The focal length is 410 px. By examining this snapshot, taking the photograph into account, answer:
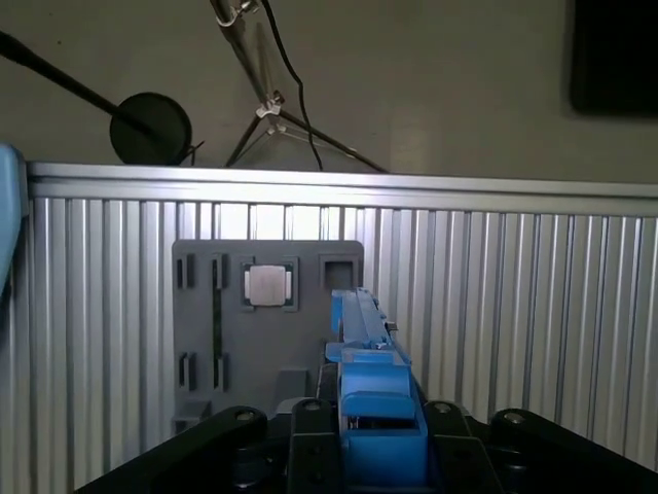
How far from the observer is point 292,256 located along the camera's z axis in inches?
17.30

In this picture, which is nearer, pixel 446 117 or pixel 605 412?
pixel 605 412

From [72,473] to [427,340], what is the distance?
16.51 inches

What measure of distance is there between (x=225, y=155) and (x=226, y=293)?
0.894m

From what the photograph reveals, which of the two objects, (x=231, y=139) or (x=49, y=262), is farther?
(x=231, y=139)

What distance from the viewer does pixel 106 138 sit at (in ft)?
4.015

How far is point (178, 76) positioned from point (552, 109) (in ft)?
3.871

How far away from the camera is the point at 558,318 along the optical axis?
1.531 ft

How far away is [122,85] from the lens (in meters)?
1.220

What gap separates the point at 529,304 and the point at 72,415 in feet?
1.730

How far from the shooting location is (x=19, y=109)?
1.212 metres

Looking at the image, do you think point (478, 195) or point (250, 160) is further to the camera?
point (250, 160)

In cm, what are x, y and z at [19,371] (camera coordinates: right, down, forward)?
(-33.5, 12.8, 43.6)

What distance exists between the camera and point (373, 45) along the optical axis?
1.263 m

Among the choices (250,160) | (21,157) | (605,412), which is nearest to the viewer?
(21,157)

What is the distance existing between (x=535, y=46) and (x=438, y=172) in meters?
0.517

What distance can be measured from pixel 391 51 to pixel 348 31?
0.487ft

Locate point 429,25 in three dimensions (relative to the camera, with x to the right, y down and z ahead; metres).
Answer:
(0.318, -0.717, 1.273)

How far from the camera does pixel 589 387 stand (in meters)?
0.471

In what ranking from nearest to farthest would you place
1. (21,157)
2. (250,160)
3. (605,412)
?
(21,157) < (605,412) < (250,160)

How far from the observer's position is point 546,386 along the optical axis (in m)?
0.469

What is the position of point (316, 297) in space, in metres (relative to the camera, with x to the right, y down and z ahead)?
(-0.013, 0.049, 0.442)

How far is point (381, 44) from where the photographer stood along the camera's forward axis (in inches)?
49.78
